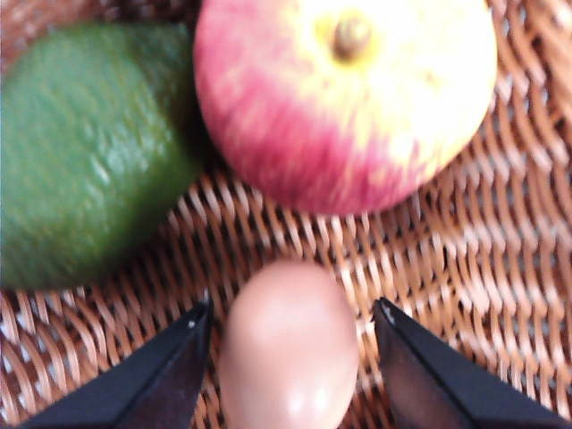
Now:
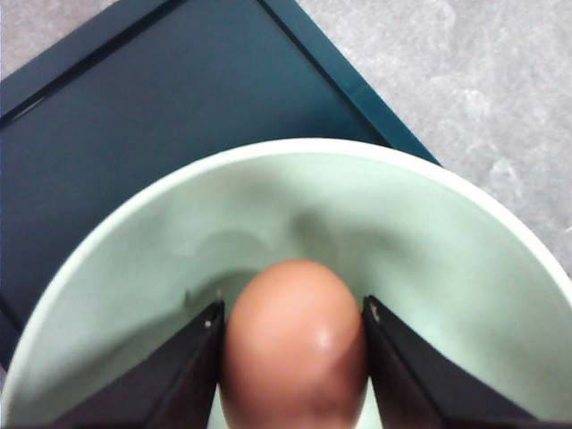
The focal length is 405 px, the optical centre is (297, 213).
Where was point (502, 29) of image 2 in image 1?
out of view
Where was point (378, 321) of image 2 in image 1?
on the gripper
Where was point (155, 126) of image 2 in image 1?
out of view
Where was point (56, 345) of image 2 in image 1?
out of view
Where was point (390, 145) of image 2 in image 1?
out of view
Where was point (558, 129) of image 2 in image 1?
out of view
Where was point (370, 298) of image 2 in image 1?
on the gripper
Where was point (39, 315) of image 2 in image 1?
out of view
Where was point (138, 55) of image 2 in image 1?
out of view
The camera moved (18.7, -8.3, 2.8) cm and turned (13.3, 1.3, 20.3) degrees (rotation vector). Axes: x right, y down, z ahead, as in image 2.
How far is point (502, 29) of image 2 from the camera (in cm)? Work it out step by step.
In image 1: out of view, so can't triangulate
Depth ≈ 17.0 cm
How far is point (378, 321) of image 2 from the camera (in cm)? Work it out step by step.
In image 1: it moves with the camera, so can't triangulate
Depth ≈ 10.8 cm
